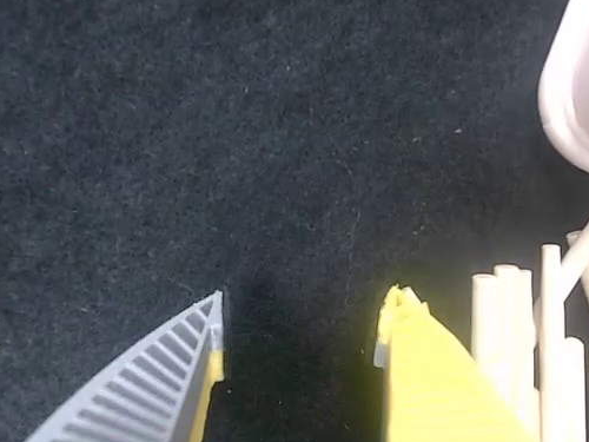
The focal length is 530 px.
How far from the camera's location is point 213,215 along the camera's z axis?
0.131m

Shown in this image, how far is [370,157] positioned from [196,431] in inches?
3.00

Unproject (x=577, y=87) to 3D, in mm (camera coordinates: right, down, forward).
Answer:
(70, -33, 135)

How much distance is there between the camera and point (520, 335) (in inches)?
5.20

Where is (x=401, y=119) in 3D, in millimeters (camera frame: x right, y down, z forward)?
(27, -26, 137)

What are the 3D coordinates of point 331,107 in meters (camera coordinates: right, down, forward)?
(0.009, -0.028, 0.134)

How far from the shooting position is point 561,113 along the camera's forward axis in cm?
13.8

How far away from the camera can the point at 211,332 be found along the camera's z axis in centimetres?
11.2

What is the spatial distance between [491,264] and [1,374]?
12.5 centimetres

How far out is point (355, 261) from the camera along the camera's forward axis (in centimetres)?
13.7

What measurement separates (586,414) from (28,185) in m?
0.154

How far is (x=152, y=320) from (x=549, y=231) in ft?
0.344

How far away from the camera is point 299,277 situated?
5.31 inches

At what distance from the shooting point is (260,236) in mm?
133

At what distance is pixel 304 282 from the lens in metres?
0.135

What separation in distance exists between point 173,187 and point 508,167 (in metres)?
0.086

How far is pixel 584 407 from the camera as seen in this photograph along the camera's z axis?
140 millimetres

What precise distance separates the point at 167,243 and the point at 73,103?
0.040 metres
